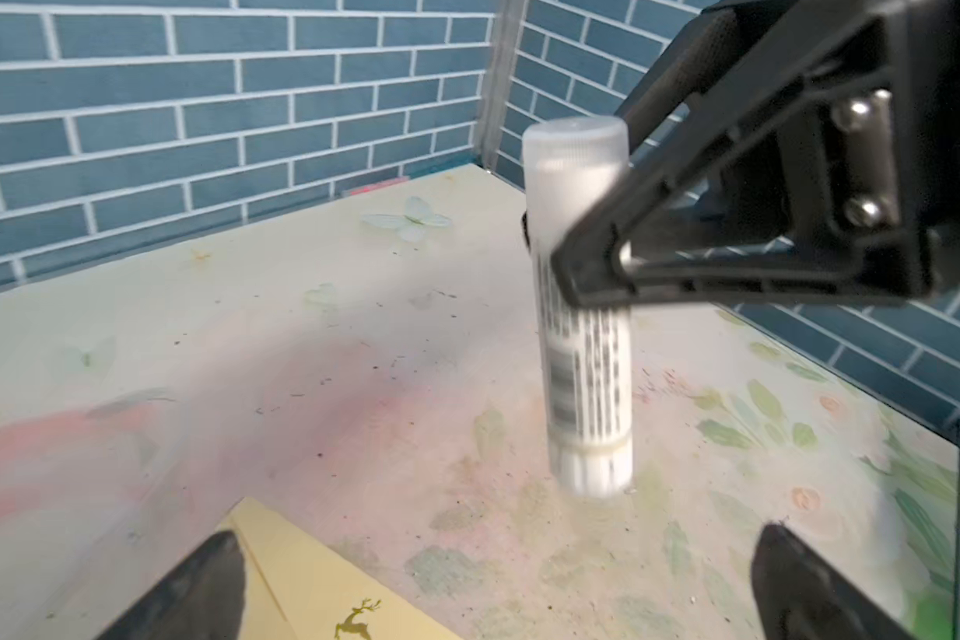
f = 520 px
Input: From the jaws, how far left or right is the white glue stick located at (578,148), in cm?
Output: 2.2 centimetres to the right
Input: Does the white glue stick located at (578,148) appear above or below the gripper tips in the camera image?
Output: above
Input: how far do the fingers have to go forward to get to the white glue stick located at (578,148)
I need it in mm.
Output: 59 millimetres
